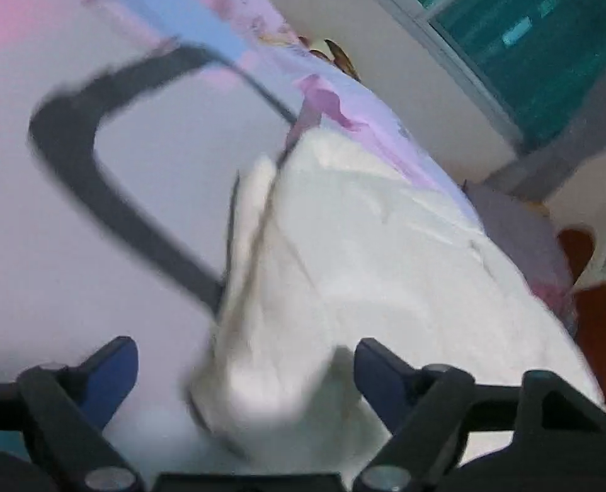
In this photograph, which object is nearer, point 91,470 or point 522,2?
point 91,470

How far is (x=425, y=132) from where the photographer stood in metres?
1.83

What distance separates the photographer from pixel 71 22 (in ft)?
0.76

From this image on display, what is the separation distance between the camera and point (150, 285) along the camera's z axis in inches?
6.88

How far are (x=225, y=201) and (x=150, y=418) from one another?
133 millimetres

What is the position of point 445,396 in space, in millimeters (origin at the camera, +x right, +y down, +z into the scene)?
(30, 31, 90)

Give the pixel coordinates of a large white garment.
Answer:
[361,248]

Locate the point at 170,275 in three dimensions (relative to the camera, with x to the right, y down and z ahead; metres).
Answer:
(-0.053, 0.012, 0.186)

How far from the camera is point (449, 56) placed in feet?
5.48

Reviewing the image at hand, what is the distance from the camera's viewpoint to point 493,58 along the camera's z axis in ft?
5.54

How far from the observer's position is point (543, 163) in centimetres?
180.8

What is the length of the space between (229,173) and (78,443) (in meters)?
0.21

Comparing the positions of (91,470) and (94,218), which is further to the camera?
(94,218)

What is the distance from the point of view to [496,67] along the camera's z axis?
170.8 cm

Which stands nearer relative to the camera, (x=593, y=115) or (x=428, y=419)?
(x=428, y=419)

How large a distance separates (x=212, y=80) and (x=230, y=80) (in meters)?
0.03

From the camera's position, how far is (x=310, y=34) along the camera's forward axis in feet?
5.21

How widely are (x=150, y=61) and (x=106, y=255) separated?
0.545 ft
